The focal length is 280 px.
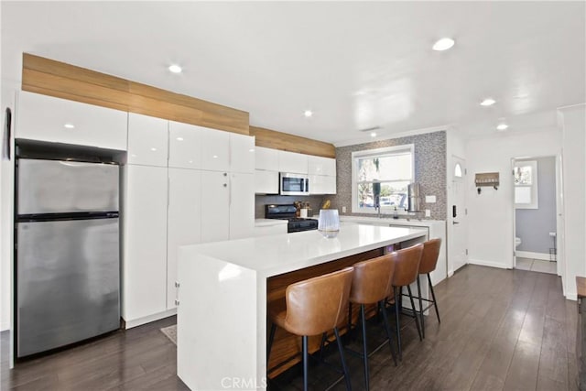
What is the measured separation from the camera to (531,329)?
2.77 meters

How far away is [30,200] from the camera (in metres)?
2.24

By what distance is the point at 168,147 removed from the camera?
3039 millimetres

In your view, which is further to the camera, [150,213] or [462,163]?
[462,163]

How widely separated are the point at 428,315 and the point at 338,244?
181cm

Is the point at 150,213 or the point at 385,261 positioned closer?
the point at 385,261

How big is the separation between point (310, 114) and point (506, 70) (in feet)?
7.37

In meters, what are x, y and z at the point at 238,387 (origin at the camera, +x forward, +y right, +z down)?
(1.49, -0.29, 1.03)

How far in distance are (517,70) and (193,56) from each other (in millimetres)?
2975

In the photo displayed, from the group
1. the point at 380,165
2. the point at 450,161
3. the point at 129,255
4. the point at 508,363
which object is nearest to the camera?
the point at 508,363

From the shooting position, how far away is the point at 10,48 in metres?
2.27

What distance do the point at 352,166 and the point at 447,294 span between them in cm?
303

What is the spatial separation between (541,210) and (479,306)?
393 cm

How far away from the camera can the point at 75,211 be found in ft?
8.04

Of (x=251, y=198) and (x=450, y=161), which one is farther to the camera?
(x=450, y=161)

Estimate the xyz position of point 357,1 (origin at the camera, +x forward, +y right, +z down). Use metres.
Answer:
(1.70, 0.40, -1.19)

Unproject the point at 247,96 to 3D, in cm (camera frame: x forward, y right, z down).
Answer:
(331, -54, -118)

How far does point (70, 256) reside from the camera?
2.41 metres

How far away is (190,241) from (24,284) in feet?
4.59

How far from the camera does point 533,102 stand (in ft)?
11.2

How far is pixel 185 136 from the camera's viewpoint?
10.5ft

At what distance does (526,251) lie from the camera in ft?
19.5

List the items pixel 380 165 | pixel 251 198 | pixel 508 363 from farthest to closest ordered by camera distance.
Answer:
pixel 380 165
pixel 251 198
pixel 508 363
